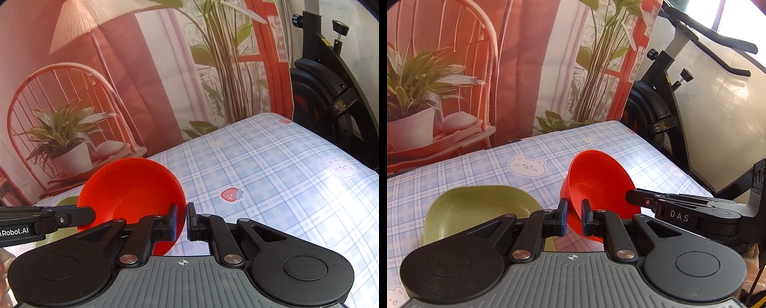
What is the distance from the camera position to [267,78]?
42.4 cm

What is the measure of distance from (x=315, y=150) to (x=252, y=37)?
34.0 cm

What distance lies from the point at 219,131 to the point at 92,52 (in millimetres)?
358

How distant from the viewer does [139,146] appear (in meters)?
0.51

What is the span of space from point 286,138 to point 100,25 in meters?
0.47

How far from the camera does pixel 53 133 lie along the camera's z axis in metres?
0.41

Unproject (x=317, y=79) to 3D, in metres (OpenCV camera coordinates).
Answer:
(0.447, -0.284, 0.399)

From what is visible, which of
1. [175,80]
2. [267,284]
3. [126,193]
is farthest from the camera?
[175,80]

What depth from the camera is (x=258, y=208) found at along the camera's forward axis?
20.6 centimetres

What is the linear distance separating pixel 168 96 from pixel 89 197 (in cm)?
34.8

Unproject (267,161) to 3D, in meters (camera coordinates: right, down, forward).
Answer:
(0.137, -0.007, 0.261)

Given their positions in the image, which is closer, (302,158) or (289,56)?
(302,158)

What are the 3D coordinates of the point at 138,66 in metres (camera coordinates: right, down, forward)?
(-0.105, -0.240, 0.370)

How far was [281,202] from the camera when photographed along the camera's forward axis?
198 mm

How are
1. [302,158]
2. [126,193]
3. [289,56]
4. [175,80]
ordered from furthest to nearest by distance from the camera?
[289,56], [175,80], [302,158], [126,193]

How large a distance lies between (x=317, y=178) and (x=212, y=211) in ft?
0.53

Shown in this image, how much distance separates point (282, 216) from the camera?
18.4 cm

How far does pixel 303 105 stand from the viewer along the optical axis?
0.53 metres

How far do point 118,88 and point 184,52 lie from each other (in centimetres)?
18.8

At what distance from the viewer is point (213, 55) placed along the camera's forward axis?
380 mm

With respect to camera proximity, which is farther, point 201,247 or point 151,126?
point 151,126

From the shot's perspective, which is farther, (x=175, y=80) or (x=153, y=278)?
(x=175, y=80)

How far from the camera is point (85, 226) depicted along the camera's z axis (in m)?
0.16
